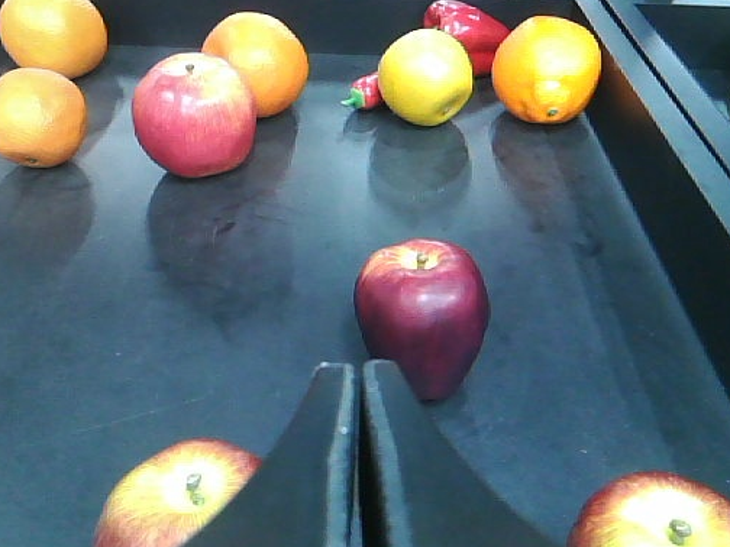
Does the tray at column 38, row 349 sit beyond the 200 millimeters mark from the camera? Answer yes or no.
Yes.

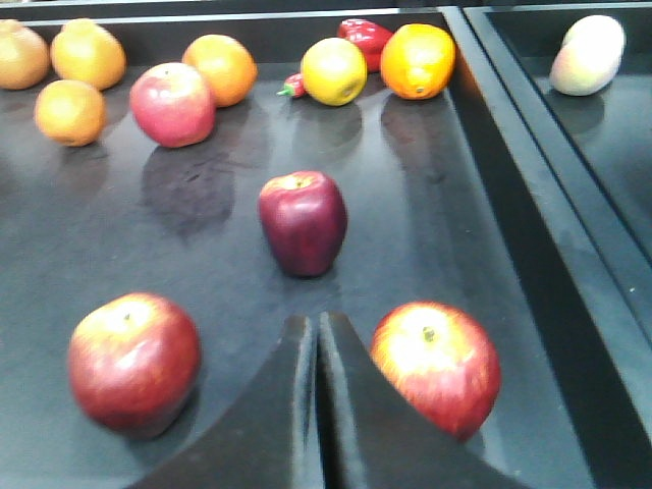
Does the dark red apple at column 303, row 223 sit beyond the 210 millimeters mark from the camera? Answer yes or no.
Yes.

